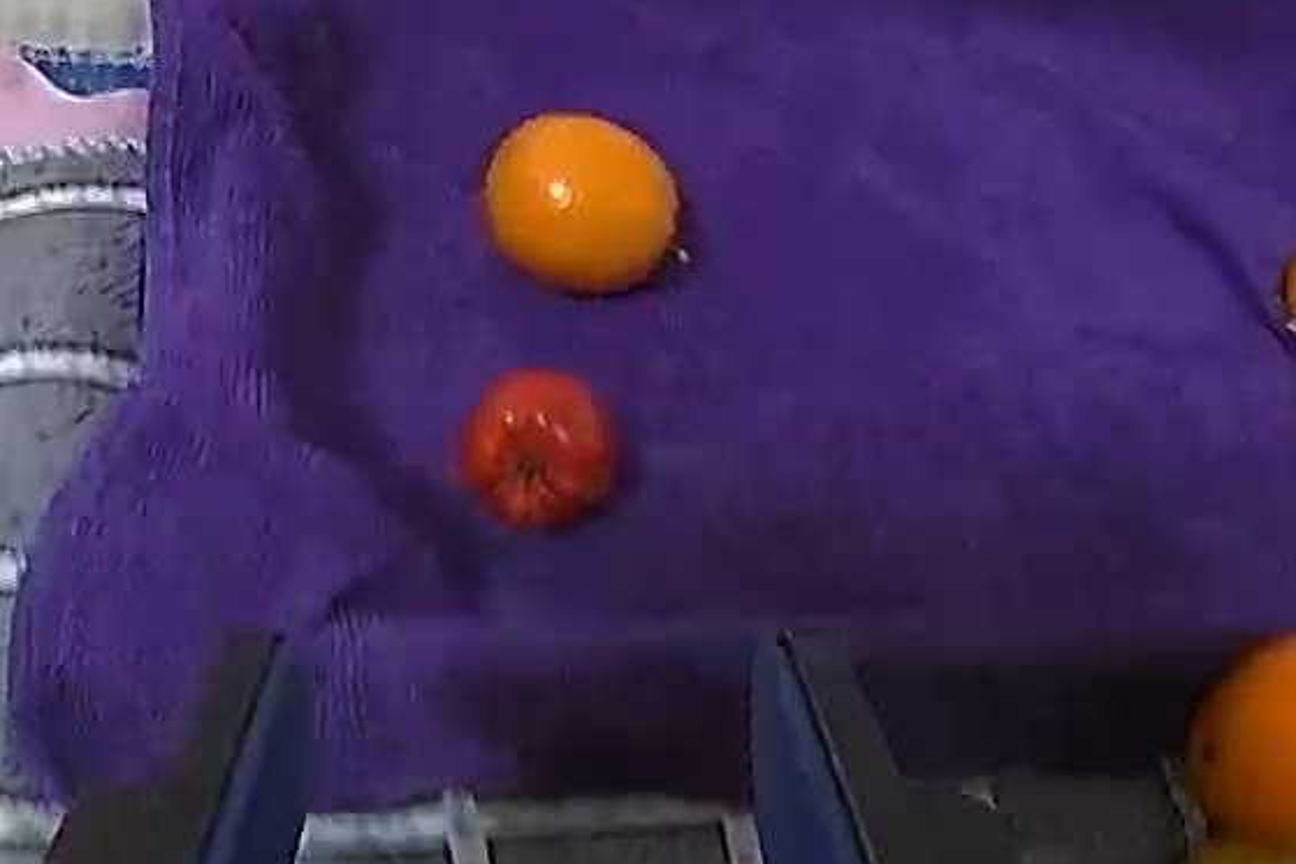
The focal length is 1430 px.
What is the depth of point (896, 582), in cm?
23.7
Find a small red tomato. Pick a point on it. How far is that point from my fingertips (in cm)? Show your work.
Where the fingertips would meet: at (527, 681), depth ≈ 13.1 cm
Small red tomato: at (541, 448), depth ≈ 21.7 cm
Ahead = object depth - fingertip depth = 21.7 - 13.1 = 8.6 cm
Right of the fingertips ≈ 0.2 cm
Down from the fingertips ≈ -1.4 cm
Straight-line distance = √(ahead² + right² + down²) = √(8.6² + 0.2² + (-1.4)²) = 8.7 cm
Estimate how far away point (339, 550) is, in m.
0.179
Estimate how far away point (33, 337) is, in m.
0.228
